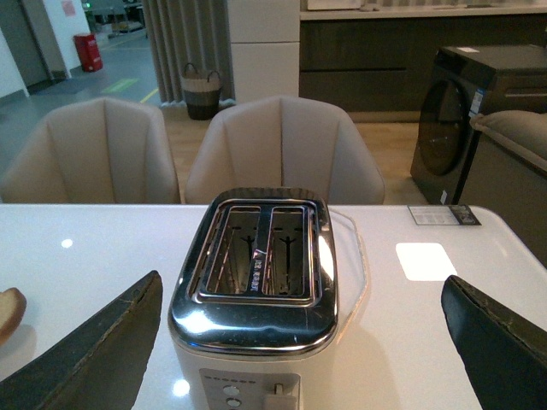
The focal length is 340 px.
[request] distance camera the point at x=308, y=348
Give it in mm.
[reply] About 265 millimeters from the camera.
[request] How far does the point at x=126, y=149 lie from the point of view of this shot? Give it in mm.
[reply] The camera is 940 millimeters from the point at x=126, y=149.
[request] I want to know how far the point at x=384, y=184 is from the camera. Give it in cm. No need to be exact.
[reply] About 84 centimeters.
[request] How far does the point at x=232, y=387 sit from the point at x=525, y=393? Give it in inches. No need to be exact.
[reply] It comes to 10 inches.
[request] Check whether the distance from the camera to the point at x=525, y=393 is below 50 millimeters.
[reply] no
